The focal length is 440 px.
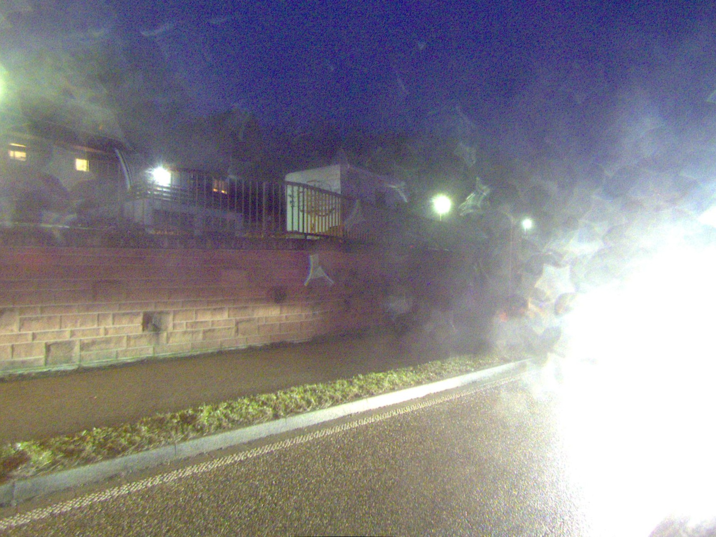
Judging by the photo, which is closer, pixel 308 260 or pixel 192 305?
pixel 192 305

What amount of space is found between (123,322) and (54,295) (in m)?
0.89

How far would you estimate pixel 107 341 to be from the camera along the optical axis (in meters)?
5.84

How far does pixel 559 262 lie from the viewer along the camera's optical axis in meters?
40.8

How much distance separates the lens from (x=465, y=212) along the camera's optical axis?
60215 millimetres

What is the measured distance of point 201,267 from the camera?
264 inches

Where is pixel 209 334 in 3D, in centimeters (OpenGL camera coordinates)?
(-228, -98, -677)

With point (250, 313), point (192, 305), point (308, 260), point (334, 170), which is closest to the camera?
point (192, 305)

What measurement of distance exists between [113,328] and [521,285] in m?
23.8

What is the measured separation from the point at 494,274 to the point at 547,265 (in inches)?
657

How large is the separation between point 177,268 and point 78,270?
4.18ft

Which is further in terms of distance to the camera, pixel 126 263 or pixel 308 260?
pixel 308 260

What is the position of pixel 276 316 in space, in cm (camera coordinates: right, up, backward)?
(-140, -78, -756)

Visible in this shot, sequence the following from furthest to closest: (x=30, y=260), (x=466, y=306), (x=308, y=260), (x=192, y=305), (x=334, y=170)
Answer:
(x=466, y=306)
(x=334, y=170)
(x=308, y=260)
(x=192, y=305)
(x=30, y=260)

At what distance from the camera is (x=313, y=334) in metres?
8.05

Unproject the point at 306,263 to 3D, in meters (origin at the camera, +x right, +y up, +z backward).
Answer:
(-0.92, 0.09, -7.99)

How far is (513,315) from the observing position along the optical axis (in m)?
12.8

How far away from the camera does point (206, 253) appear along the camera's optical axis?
267 inches

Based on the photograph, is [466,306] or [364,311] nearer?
[364,311]

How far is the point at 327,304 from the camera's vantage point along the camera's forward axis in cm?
852

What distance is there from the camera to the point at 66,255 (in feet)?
18.3

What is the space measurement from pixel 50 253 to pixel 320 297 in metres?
4.32

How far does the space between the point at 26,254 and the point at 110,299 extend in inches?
42.4
